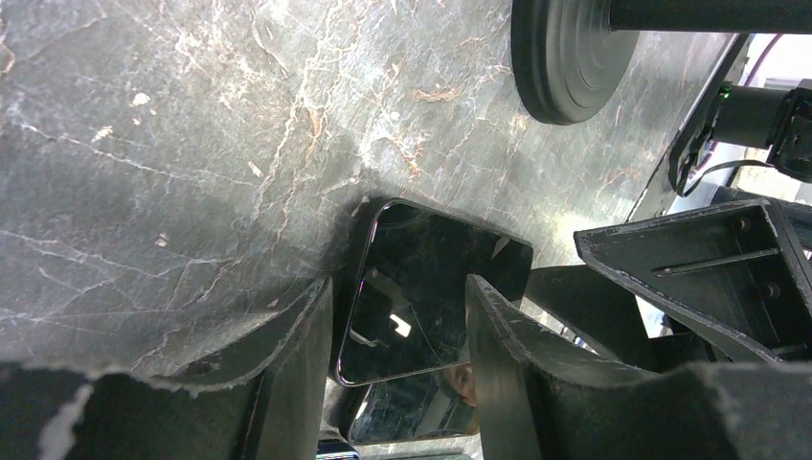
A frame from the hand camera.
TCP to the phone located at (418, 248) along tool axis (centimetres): 2.0
